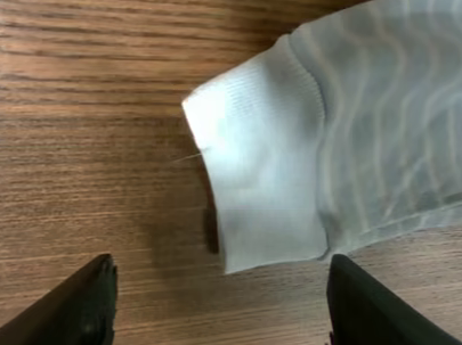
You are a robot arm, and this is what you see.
<question>Should you shift left or right to be lined up with the pale striped garment at column 400, row 123?</question>
<answer>Right</answer>
<question>Advance the TCP 8.5 centimetres along its approach direction: would it remain short of the pale striped garment at column 400, row 123? Reply YES or NO.</question>
<answer>NO</answer>
